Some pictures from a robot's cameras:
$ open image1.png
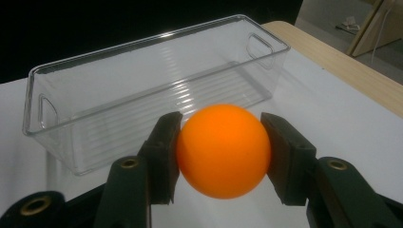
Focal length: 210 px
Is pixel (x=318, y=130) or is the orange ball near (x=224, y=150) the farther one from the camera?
Pixel (x=318, y=130).

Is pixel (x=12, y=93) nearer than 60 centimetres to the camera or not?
Yes.

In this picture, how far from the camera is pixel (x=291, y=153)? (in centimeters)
6.4 centimetres.

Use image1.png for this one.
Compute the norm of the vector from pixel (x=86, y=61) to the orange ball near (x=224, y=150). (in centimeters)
21.8 centimetres.

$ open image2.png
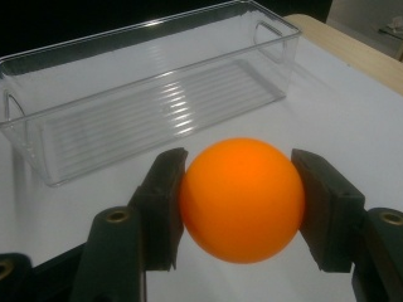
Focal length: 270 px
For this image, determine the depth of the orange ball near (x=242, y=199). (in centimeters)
7.0 centimetres.

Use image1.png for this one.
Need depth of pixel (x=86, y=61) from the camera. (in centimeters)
22.5 centimetres.

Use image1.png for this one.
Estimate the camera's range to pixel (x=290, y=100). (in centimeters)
27.0 centimetres.

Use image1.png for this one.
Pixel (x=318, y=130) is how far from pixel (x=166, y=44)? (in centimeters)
20.7 centimetres.

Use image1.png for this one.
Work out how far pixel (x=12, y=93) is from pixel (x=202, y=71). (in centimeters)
27.4 centimetres.

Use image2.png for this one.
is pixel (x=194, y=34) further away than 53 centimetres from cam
No.

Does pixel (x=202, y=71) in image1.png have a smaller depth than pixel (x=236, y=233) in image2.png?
No.

